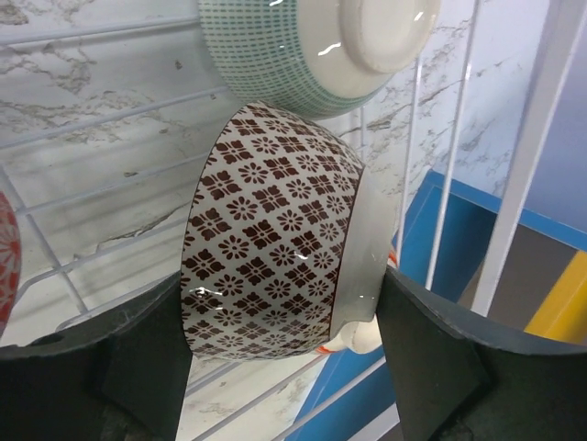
1. Give me the depth of the point at (96, 410).
approximately 6.8 cm
2. Is it the point at (304, 188) or the point at (334, 29) that's farther from the camera?
the point at (334, 29)
3. What's the camera's distance to the point at (462, 186)?
approximately 30.5 cm
4. Is the distance from the camera to the point at (445, 95) smaller than the distance from the camera to the point at (253, 282)? (yes/no)
no
5. depth of the point at (162, 36)
approximately 16.4 cm
6. How far is it from the point at (304, 188) over to the point at (96, 410)?
approximately 7.6 cm
7. If I drew a straight line from the point at (162, 36) to the point at (445, 95), how long would it be?
approximately 23.0 cm
